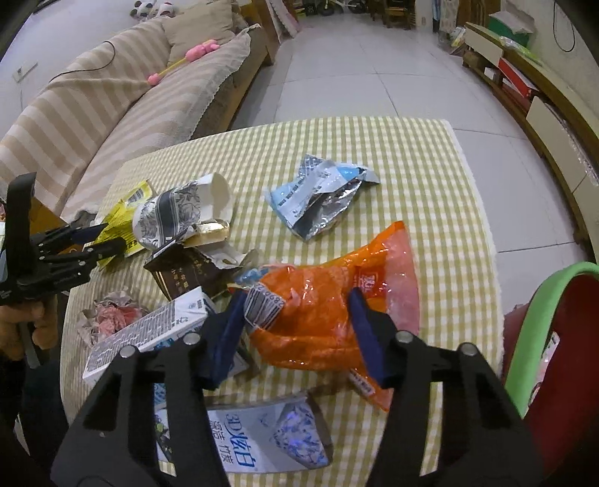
[request] What distance is the orange bag near (330,304) from the camera at in millimeters?
[reply] 114 millimetres
[request] Compute the norm of the vector from the orange bag near (330,304) to point (109,253). [millimeters]
[reply] 229 millimetres
[request] how far is it point (209,153) to point (443,259)
[millimeters]
[reply] 282 millimetres
